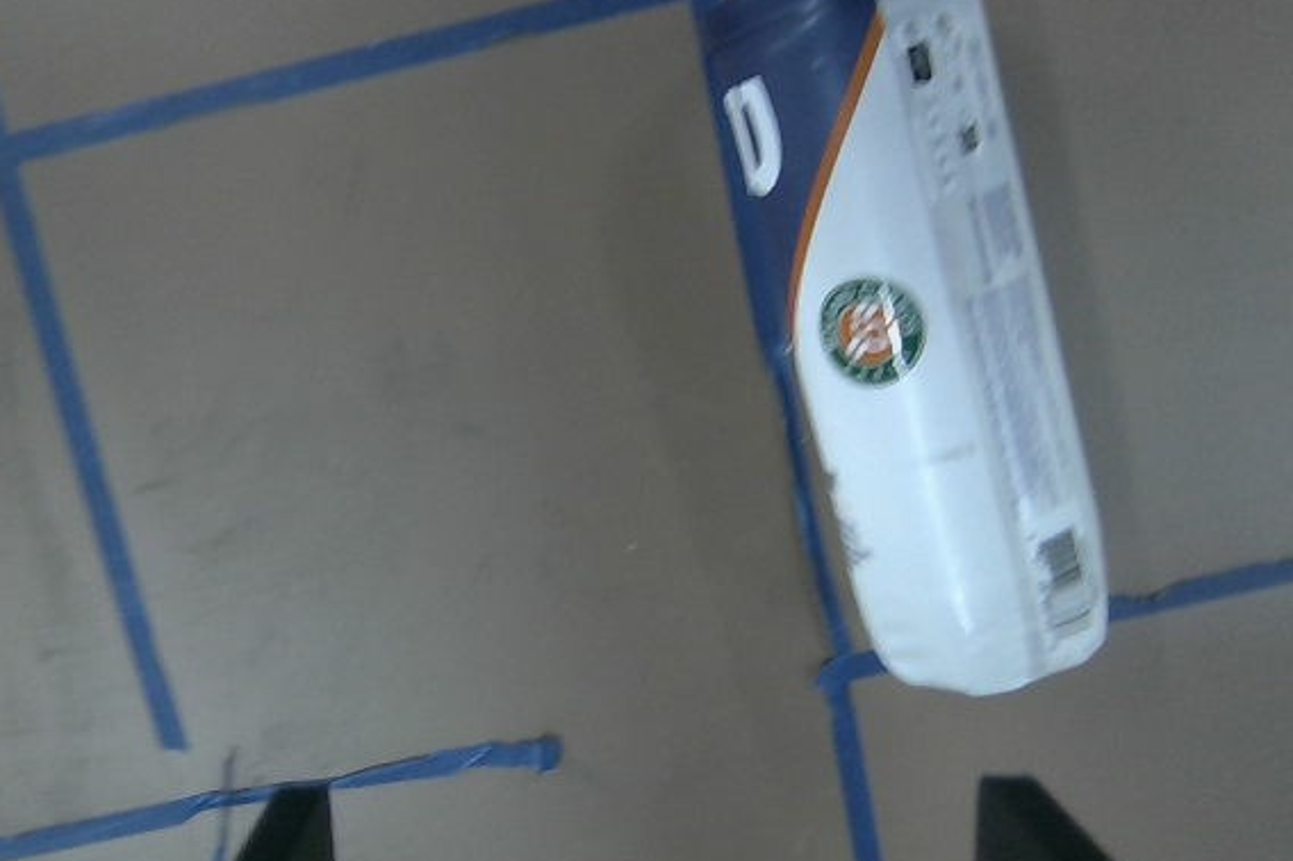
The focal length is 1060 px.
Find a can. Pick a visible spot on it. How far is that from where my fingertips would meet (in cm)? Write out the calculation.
Where the fingertips would meet: pixel (647, 805), depth ≈ 16.0 cm
Can: pixel (895, 279), depth ≈ 29.2 cm
Ahead = object depth − fingertip depth = 29.2 − 16.0 = 13.2 cm
Right of the fingertips ≈ 7.9 cm
Down from the fingertips ≈ -9.8 cm
Total distance = √(ahead² + right² + down²) = √(13.2² + 7.9² + (-9.8)²) = 18.2 cm
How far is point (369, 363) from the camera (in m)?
0.36
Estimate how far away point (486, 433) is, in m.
0.36
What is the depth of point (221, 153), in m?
0.35
